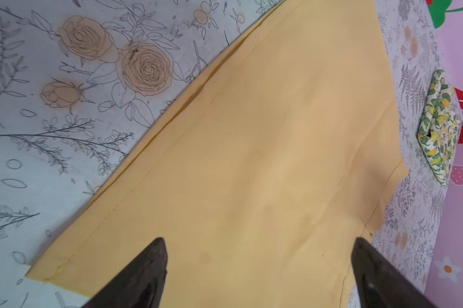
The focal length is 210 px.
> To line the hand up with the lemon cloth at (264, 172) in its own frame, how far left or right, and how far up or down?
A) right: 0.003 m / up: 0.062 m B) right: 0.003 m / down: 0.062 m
B
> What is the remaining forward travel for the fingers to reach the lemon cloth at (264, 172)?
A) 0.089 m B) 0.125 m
B
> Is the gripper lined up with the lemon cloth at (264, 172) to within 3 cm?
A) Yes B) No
B
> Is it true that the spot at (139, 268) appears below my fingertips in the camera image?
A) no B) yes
B
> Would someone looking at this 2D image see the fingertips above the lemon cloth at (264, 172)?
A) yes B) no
B
